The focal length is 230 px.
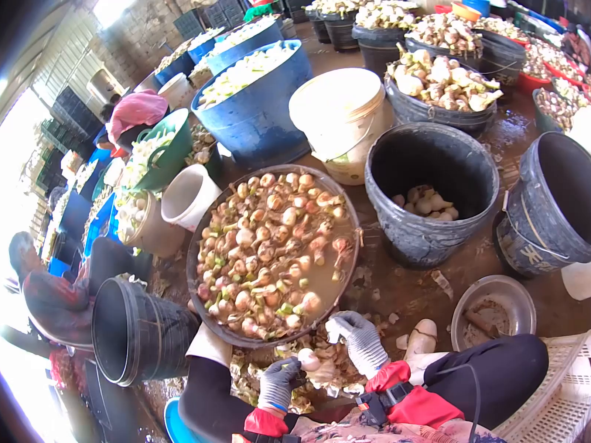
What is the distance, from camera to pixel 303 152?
3.349 ft

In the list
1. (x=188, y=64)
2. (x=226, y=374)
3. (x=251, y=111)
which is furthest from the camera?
(x=188, y=64)

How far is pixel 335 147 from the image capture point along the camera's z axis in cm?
70.0

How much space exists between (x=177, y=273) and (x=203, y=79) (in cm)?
179.9

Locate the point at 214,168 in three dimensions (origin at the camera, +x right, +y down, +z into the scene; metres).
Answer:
(-0.475, -0.301, 1.242)

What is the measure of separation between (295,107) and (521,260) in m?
0.882

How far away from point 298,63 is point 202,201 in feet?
2.140

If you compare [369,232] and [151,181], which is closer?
[369,232]

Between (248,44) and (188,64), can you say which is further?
(188,64)

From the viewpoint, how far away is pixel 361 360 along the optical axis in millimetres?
344

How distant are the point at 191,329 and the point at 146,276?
0.656 meters

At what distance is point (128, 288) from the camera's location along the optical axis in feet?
1.822

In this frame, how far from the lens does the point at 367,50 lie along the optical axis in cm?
100.2

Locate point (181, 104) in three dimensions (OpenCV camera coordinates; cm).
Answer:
(-112.3, -111.0, 179.9)

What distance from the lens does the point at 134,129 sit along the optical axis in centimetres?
155.3

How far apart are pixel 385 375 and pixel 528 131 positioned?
1.432 metres

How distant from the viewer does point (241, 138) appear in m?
0.889

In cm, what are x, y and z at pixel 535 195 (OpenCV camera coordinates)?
(52.5, -6.4, 29.1)

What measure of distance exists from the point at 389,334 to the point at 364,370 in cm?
32.5

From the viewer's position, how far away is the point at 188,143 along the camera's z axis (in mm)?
1067

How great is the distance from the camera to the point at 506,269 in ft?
1.804

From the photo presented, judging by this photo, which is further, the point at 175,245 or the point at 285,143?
the point at 175,245

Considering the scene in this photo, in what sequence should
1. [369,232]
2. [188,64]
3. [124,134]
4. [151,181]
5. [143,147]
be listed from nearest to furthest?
1. [369,232]
2. [151,181]
3. [143,147]
4. [124,134]
5. [188,64]
